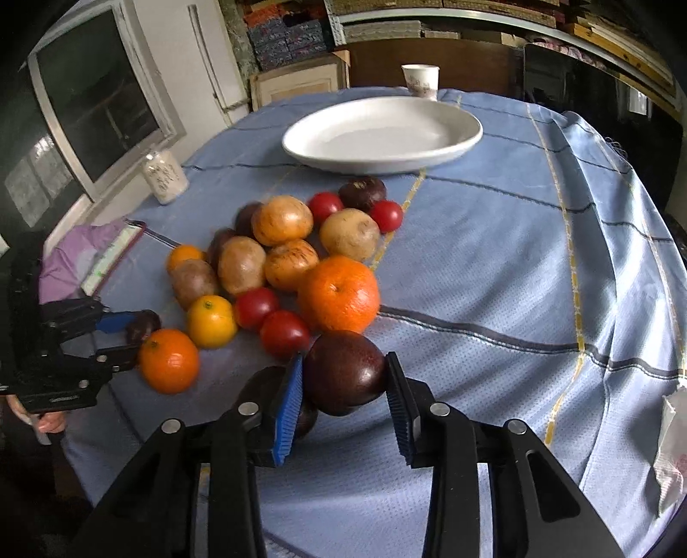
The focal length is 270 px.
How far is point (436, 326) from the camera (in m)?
0.154
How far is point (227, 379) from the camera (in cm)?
15.4
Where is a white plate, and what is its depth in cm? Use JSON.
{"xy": [378, 134], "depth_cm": 32.0}
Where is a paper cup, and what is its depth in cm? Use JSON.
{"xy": [421, 76], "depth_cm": 35.2}
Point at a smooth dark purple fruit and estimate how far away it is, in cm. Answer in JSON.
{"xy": [344, 372], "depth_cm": 10.6}
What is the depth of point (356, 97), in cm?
49.8
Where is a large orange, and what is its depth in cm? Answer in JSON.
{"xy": [337, 293], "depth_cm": 13.8}
